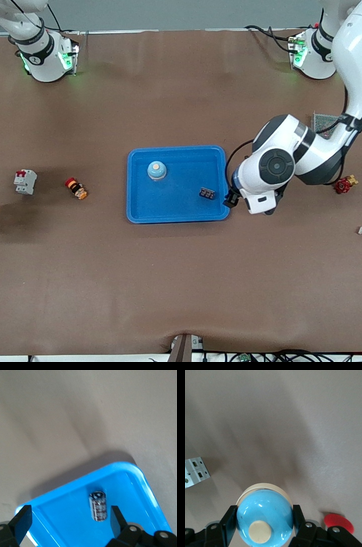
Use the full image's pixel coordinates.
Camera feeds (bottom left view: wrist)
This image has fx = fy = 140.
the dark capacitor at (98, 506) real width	3cm
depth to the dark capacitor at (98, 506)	25cm
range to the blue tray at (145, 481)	21cm
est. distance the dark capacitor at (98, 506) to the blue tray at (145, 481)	9cm
